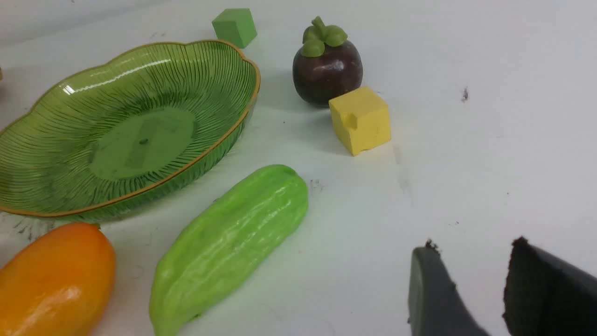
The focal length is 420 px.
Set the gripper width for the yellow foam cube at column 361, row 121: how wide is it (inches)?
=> 1.9
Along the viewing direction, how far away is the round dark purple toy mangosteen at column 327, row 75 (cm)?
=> 35.7
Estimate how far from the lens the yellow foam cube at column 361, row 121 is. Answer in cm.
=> 31.3
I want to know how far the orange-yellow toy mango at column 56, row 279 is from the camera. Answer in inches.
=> 9.2
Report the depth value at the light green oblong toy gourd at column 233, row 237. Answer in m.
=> 0.244
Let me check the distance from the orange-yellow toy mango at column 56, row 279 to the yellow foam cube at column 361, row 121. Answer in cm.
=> 21.8
